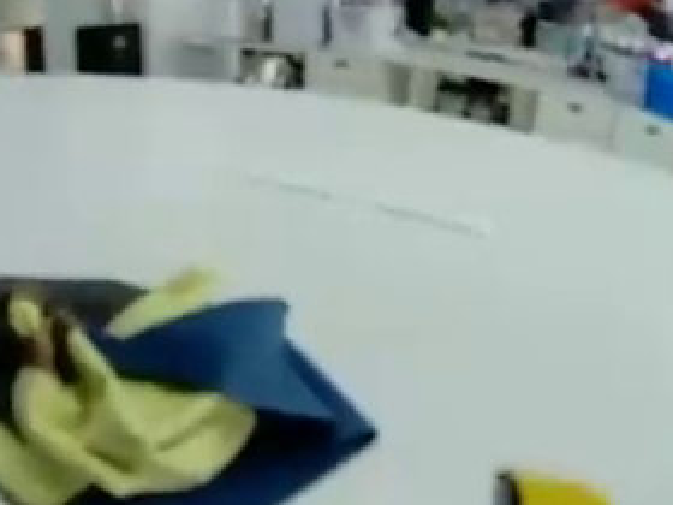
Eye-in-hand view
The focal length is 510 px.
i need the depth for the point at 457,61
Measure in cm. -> The depth is 245.3 cm.
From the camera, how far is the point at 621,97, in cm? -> 234.9 cm from the camera.
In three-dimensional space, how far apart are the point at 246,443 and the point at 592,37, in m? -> 6.413 m or so.
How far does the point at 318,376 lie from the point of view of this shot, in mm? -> Approximately 295 mm.
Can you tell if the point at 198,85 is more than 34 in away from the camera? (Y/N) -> Y
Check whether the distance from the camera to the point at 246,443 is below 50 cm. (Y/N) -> Y
